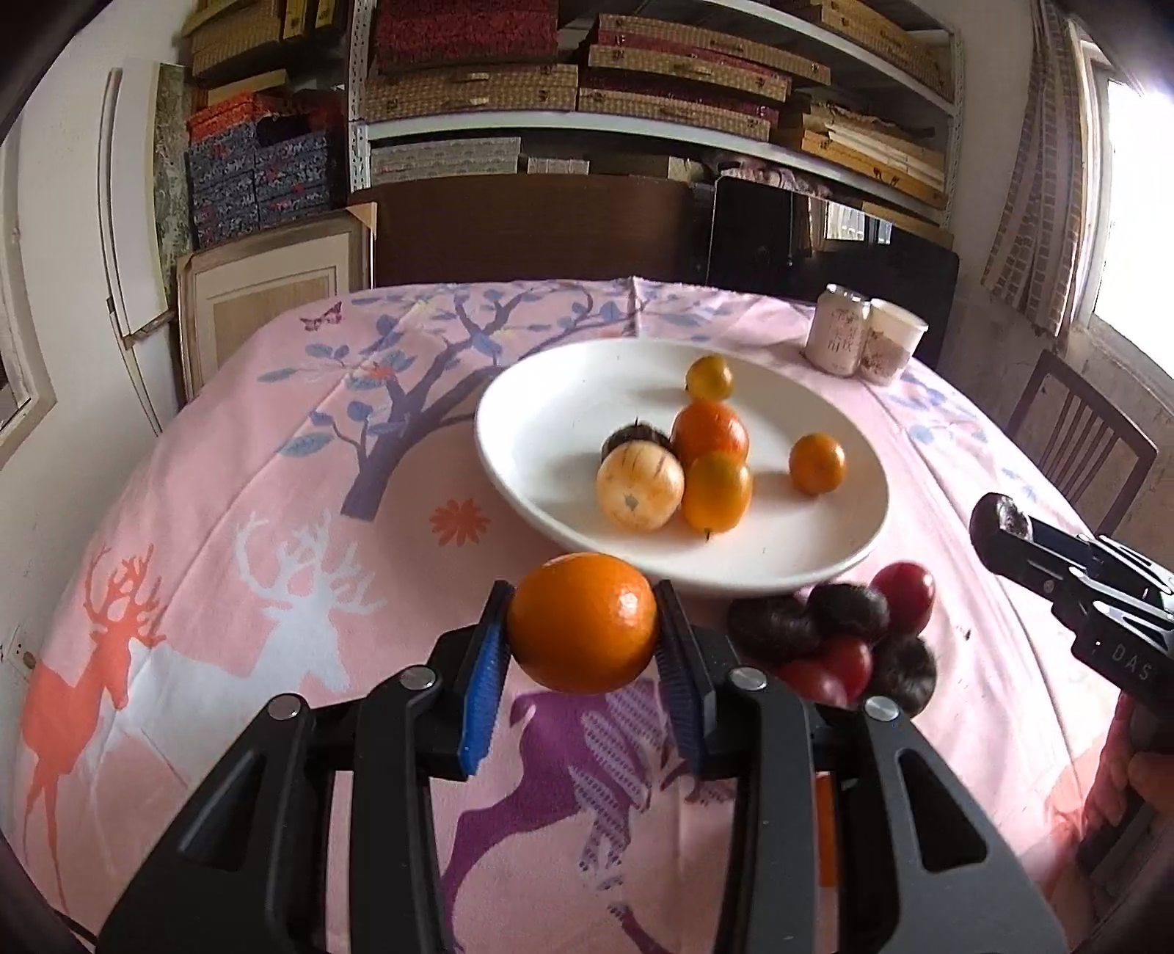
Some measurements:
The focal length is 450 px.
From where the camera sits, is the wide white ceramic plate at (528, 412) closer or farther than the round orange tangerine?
farther

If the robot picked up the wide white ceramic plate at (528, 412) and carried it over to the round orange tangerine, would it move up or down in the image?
down

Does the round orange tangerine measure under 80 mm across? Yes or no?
yes

